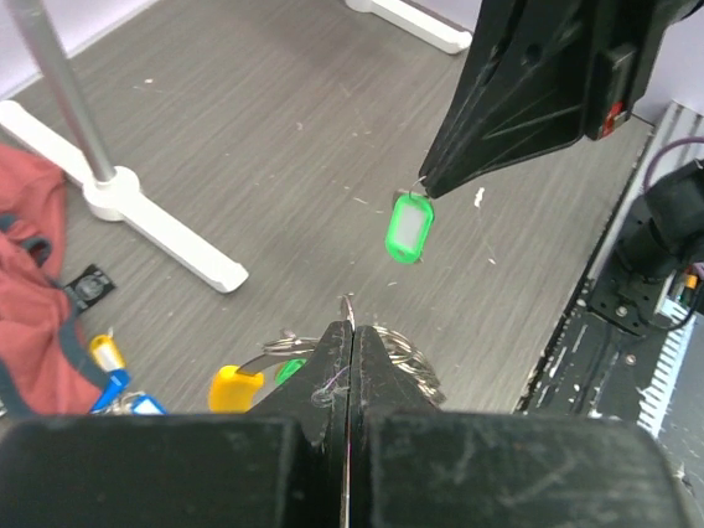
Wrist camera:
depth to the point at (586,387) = 50.4 cm
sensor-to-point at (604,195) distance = 63.2 cm
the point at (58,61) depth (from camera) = 39.0 cm
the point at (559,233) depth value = 59.6 cm
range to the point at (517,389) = 49.7 cm
